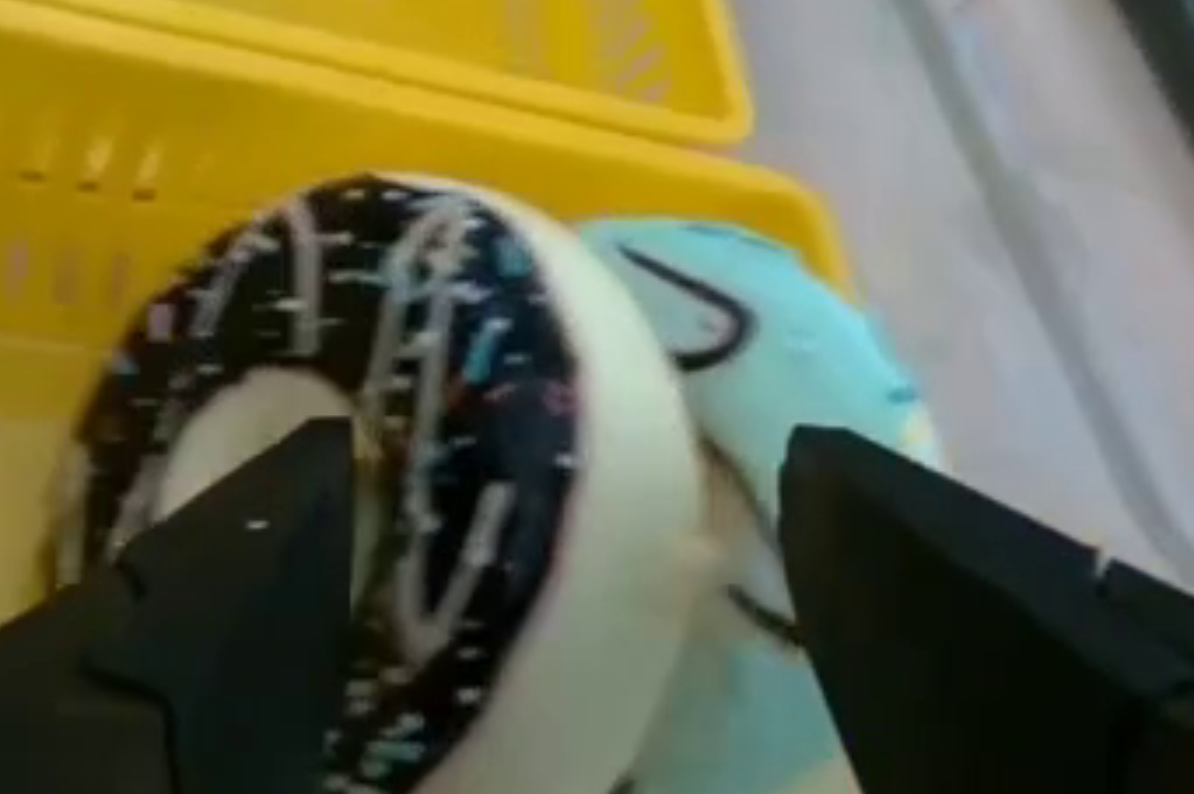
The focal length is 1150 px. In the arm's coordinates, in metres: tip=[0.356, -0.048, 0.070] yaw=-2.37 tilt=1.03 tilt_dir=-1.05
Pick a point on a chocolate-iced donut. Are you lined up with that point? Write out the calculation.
Chocolate-iced donut: at (383, 512)
Where the gripper would land if lowered straight down: (567, 468)
Gap right in the picture ≈ -0.017 m
Gap up in the picture ≈ -0.006 m
Picture right, in the arm's axes = (cos(yaw), sin(yaw)) = (cos(-2.37), sin(-2.37)) = (-0.717, -0.697)
Picture up, in the arm's axes = (-sin(yaw), cos(yaw)) = (0.697, -0.717)
Move = gap right × picture right + gap up × picture up = -0.017 × (-0.717, -0.697) + (-0.006) × (0.697, -0.717) = (0.008, 0.016) m
New position = tip + move = (0.356, -0.048) + (0.008, 0.016) = (0.364, -0.032) m
Length of the move = √(0.008² + 0.016²) = 0.018 m
Lined up (within 0.02 m)? 0.018 < 0.02, so yes
